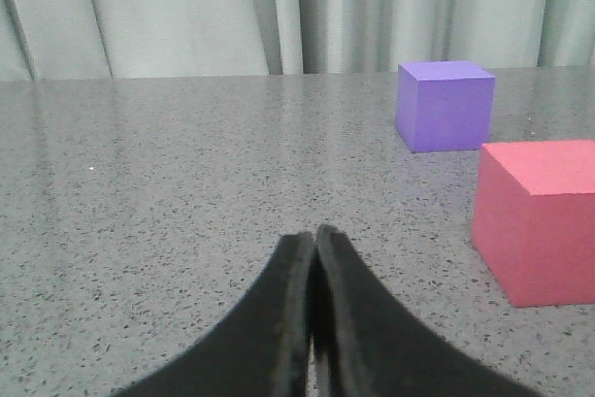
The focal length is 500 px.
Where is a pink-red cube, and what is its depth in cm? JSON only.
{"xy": [557, 226], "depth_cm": 21.8}
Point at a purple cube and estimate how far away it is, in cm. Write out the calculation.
Pixel: (442, 97)
Edge pixels: (397, 106), (491, 106)
Size in pixels = 491 - 397 = 94 px
True size ≈ 7.7 cm
Depth = focal length * true size / size in pixels = 500 * 7.7 / 94 = 41.0 cm
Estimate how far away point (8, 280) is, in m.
0.26
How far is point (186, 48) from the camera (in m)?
0.63
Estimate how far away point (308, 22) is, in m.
0.64
